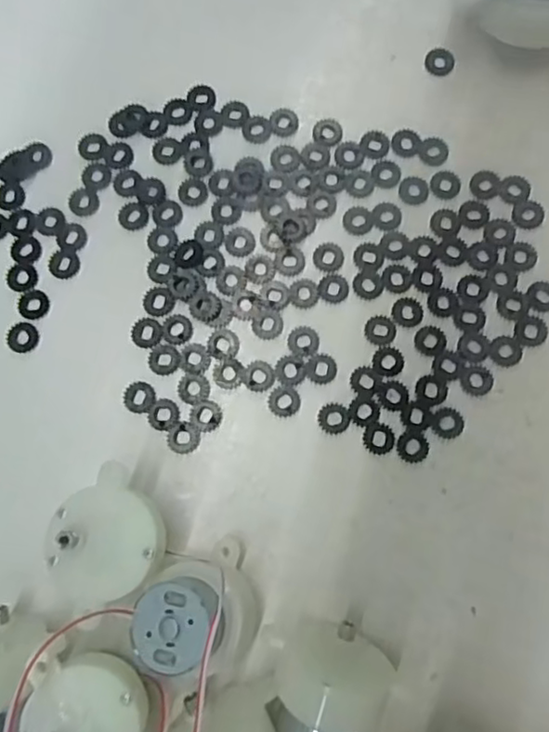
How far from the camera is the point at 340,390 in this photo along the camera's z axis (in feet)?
0.702

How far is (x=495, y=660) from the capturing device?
7.75 inches

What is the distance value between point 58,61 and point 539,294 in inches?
7.72

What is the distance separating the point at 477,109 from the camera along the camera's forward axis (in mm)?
231

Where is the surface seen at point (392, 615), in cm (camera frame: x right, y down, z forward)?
(3.7, 7.8, 20.1)

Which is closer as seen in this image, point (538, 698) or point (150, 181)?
point (538, 698)

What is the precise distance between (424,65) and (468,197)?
55 mm

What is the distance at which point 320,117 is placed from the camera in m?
0.232

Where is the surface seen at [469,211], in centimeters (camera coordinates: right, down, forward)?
(6.9, -5.5, 22.3)

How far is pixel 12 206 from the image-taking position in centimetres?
23.1

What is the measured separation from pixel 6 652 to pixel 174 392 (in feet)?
0.292

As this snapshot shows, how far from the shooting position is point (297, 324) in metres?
0.219

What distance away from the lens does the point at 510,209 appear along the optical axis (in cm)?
22.2

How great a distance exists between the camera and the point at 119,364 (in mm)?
219

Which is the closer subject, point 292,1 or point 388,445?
point 388,445

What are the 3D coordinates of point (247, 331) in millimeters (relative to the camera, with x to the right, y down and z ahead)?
(-9, -12, 219)

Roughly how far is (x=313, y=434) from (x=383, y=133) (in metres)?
0.112

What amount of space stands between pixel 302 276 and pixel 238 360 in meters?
0.037

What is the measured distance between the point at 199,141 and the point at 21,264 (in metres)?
0.077

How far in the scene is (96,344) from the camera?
0.725ft
